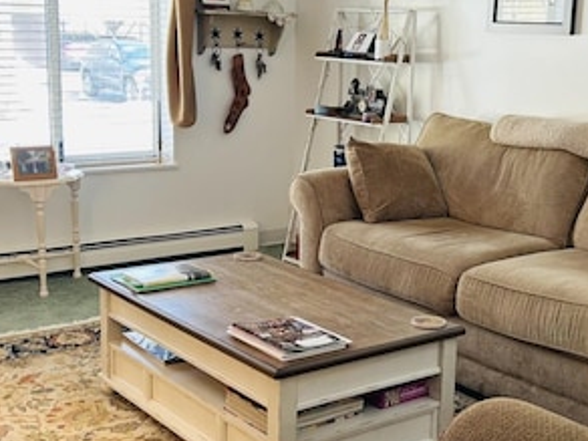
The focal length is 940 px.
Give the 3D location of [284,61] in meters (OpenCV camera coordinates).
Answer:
(-0.05, -0.98, 5.77)

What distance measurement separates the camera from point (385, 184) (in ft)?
13.3

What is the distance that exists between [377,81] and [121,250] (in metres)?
1.70

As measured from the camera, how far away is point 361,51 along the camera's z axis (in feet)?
16.3

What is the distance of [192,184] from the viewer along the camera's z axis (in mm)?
5533

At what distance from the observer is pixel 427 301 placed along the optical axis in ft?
11.3

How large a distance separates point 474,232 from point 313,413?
1.53m

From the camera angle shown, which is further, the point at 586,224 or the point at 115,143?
the point at 115,143

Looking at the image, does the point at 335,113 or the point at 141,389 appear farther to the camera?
the point at 335,113

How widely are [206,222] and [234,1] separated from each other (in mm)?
1308

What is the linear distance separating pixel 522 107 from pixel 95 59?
7.59ft

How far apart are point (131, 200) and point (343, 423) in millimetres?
2970

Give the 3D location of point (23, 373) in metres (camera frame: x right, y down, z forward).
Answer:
(-1.01, 0.58, 3.59)

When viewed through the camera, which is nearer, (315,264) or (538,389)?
(538,389)

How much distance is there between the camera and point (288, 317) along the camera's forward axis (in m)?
2.86

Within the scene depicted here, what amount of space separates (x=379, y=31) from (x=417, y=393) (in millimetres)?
2612

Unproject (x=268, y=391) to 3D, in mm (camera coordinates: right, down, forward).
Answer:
(-65, 454, 2497)

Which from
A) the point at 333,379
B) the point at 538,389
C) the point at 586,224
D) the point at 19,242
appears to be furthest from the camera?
the point at 19,242

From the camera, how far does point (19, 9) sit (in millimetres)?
4876

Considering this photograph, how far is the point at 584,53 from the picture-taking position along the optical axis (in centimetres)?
407

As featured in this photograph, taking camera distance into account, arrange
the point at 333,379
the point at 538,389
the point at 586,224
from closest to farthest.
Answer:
1. the point at 333,379
2. the point at 538,389
3. the point at 586,224

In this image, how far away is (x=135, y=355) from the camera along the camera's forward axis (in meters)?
3.21

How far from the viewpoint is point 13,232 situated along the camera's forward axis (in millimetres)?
4964
